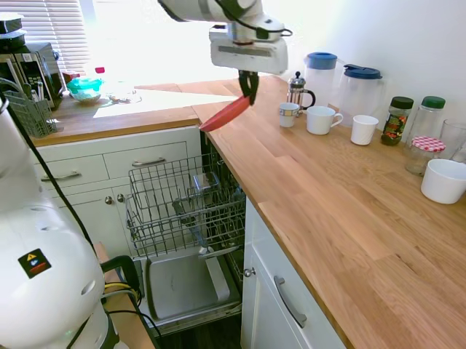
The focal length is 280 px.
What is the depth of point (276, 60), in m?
0.619
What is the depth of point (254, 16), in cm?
57.8
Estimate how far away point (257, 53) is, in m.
0.636
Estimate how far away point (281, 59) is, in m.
0.609
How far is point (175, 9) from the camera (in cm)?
54.1
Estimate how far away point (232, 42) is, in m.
0.649
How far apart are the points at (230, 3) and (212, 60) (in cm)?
22.6
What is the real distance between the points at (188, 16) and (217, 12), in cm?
7.5
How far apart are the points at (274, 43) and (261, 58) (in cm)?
5.3
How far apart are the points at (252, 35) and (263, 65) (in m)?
0.072
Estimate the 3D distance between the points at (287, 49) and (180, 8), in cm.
23.9
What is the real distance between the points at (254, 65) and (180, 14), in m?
0.194
